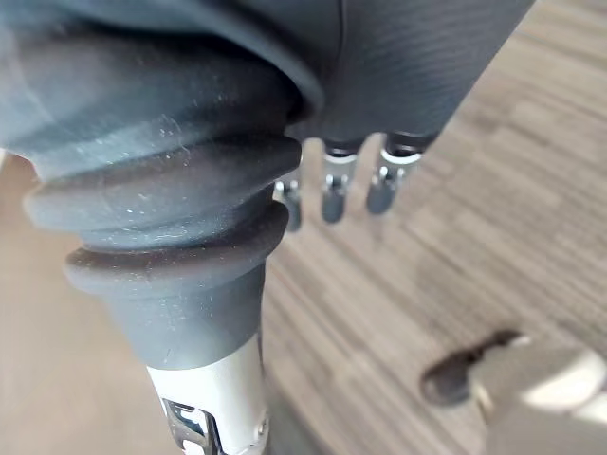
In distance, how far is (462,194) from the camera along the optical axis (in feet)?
1.871

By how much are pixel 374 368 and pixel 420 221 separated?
30.9cm

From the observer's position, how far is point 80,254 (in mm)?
63

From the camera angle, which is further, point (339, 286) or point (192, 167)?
point (339, 286)

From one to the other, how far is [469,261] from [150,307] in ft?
1.954

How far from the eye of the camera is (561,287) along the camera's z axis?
48.0 centimetres

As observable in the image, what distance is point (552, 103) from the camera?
54.9cm

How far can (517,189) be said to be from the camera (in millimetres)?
537

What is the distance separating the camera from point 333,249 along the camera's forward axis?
25.66 inches

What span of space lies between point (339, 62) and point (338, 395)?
0.631 m

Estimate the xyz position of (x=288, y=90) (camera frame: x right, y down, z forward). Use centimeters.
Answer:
(-0.2, -3.3, 6.3)

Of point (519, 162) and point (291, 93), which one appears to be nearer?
point (291, 93)

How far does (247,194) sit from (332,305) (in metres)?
0.593

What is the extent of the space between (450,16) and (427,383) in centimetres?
59.7

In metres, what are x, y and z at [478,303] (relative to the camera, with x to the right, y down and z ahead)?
(0.327, 0.116, 0.521)

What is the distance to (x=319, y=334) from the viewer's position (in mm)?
623

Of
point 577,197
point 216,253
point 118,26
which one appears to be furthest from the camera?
point 577,197

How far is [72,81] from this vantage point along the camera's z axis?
0.040 m

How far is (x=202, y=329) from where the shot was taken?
6.8 cm

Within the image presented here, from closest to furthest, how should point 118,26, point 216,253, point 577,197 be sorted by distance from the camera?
point 118,26 < point 216,253 < point 577,197

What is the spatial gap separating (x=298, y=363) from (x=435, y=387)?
0.270 m

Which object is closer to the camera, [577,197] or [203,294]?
[203,294]

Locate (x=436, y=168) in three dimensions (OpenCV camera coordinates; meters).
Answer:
(0.291, -0.150, 0.600)
